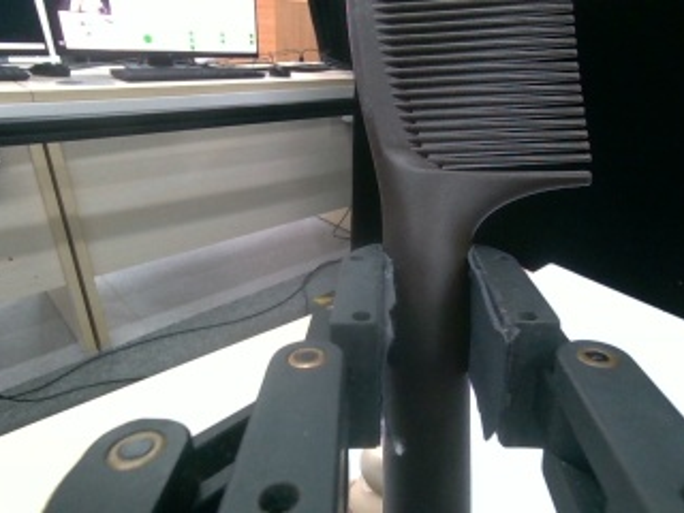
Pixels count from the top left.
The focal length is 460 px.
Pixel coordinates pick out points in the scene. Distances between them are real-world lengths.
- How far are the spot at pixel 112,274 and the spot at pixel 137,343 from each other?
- 43 cm
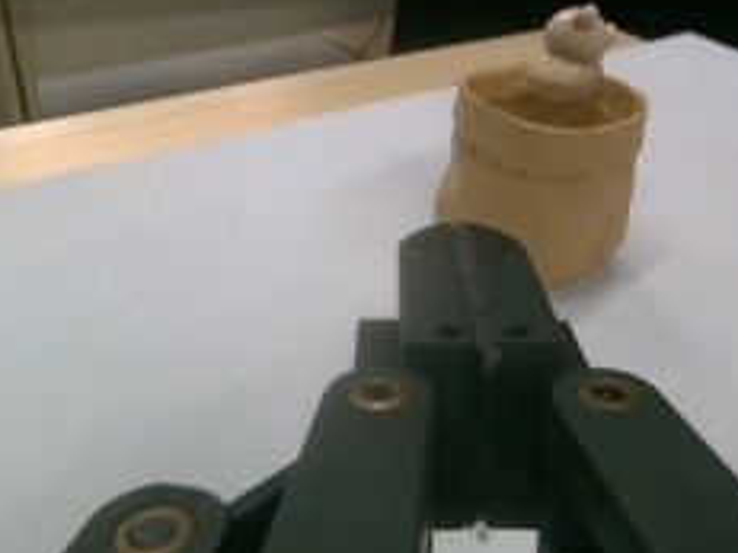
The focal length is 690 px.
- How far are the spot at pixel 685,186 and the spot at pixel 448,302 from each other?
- 34 cm
